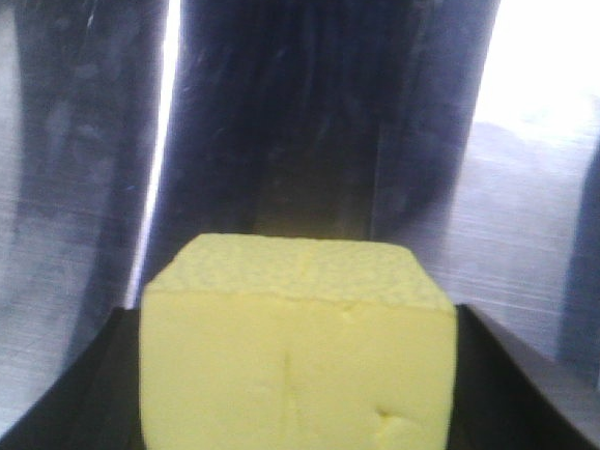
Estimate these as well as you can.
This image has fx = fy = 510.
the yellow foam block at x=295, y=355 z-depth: 8.1 centimeters
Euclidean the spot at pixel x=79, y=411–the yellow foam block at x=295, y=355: 3.5 centimeters
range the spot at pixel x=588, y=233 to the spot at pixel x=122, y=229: 16.4 centimeters
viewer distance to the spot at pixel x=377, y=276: 9.4 centimeters
